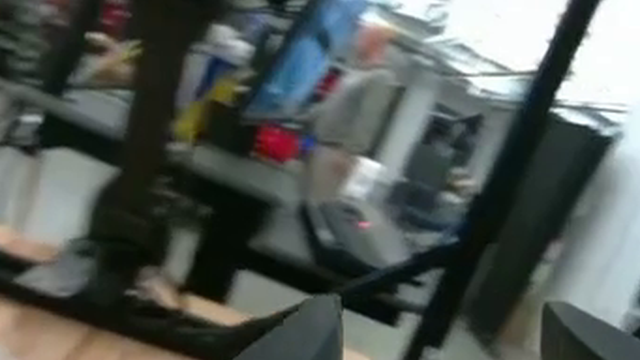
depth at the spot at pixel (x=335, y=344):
9.0 centimetres
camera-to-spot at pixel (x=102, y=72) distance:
114.8 centimetres
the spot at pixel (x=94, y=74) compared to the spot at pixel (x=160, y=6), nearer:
the spot at pixel (x=160, y=6)
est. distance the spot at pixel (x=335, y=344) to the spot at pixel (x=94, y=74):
113.9 centimetres
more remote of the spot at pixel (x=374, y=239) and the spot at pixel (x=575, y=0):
the spot at pixel (x=374, y=239)
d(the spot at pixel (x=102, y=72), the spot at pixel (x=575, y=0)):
82.9 centimetres
